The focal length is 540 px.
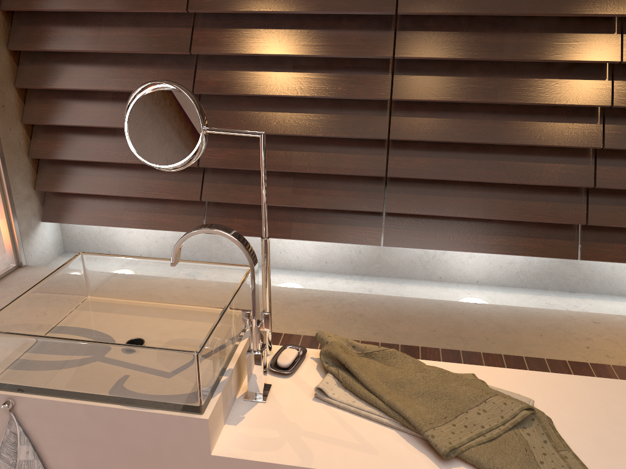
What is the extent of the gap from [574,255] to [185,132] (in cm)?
228

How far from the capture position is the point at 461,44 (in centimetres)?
246

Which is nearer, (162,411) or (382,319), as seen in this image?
(162,411)

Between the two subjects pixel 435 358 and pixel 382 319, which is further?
pixel 382 319

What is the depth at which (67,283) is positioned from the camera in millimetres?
1189

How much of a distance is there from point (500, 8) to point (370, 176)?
97 cm

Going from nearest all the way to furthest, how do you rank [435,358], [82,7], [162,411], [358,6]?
[162,411] < [435,358] < [358,6] < [82,7]

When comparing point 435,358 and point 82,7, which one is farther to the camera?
point 82,7

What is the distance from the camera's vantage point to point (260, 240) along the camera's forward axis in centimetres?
315

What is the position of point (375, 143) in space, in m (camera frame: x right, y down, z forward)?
(0.32, -0.46, 2.74)

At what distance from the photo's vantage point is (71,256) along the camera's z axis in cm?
334

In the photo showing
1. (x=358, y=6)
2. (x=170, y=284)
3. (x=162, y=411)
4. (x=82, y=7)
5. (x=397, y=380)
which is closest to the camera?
(x=162, y=411)

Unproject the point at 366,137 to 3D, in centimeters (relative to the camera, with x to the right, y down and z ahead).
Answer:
(26, -48, 265)

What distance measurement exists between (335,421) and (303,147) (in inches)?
76.3

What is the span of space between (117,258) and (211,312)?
247 mm

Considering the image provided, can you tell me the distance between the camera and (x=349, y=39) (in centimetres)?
253

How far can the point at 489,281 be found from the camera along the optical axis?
3.02 meters

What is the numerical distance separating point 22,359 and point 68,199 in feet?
7.91

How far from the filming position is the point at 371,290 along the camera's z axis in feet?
9.69

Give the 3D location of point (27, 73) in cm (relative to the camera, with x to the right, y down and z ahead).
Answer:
(-150, -85, 285)

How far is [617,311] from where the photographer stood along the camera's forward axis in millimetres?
2775

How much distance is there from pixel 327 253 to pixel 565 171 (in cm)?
130

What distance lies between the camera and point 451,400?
3.36ft
